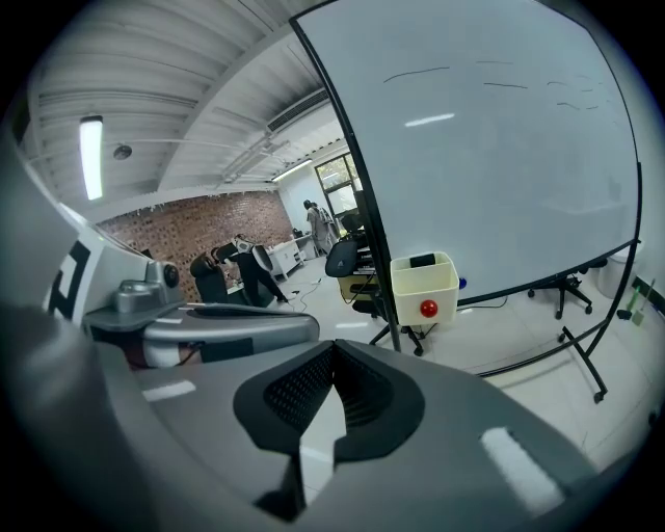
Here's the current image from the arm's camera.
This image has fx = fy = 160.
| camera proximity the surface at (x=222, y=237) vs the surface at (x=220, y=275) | surface at (x=220, y=275) |
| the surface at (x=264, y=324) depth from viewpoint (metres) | 0.09 |
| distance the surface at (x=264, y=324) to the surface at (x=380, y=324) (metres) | 1.42 |
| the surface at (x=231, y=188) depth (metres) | 3.44 |
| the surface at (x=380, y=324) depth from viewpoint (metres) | 1.33 |
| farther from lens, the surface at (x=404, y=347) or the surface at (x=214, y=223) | surface at (x=214, y=223) |
